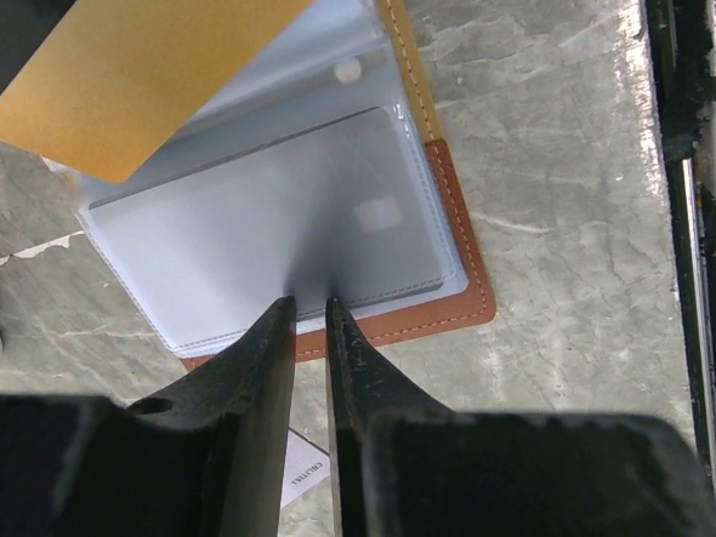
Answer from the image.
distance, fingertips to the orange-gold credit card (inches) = 3.3
